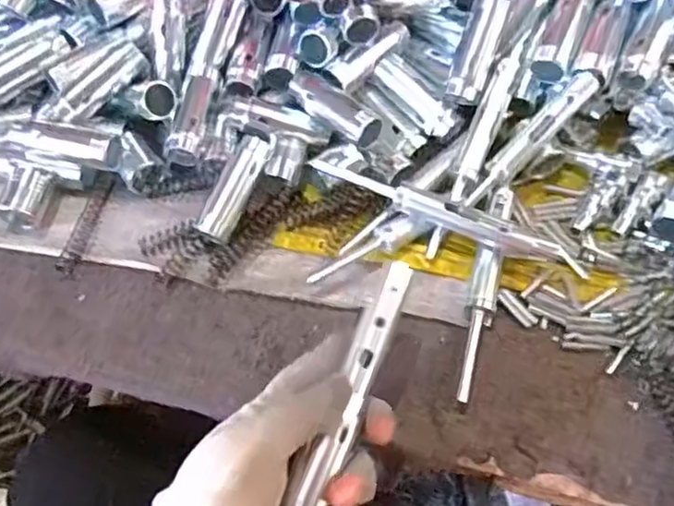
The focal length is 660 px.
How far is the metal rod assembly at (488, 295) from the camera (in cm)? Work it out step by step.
Opposite edges: (501, 187), (465, 404)
Actual span: about 13.5 cm
Apparent span = sqrt((501 - 465)^2 + (404 - 187)^2) = 220 px
Distance from the camera = focal length * actual span / apparent span = 660 * 13.5 / 220 = 40.5 cm
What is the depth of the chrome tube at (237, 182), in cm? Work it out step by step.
Opposite edges: (261, 138), (208, 239)
Actual span: about 7.3 cm
Apparent span = sqrt((261 - 208)^2 + (239 - 138)^2) = 114 px
Distance from the camera = focal length * actual span / apparent span = 660 * 7.3 / 114 = 42.3 cm
